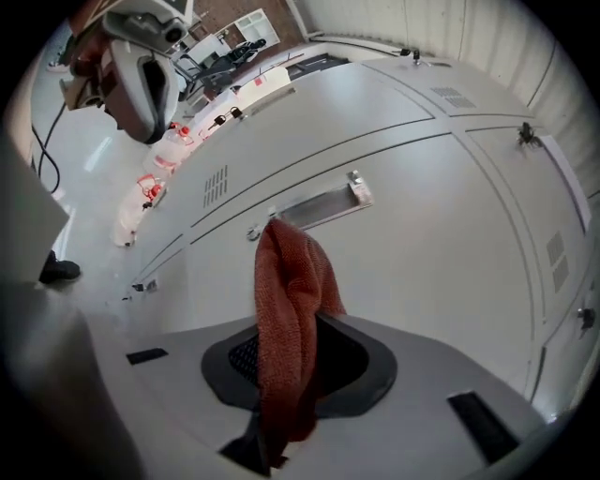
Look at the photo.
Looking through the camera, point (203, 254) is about 19 centimetres away.
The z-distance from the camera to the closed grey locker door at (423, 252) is 9 centimetres.
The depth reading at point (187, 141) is 79 centimetres.
